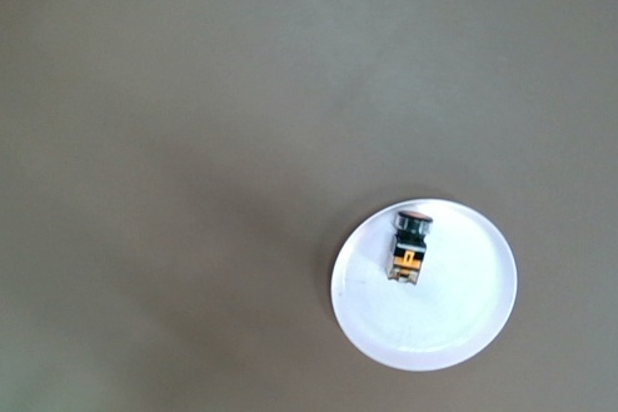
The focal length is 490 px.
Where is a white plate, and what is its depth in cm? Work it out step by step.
Location: (427, 326)
Endpoints: (332, 284), (516, 284)
Size in the image = 516 - 332 = 184 px
True size ≈ 18.7 cm
Distance from the camera = focal length · true size / size in the image = 490 · 18.7 / 184 = 49.8 cm
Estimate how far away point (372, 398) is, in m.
0.563
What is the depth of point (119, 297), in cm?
55.9
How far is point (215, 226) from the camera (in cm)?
52.3
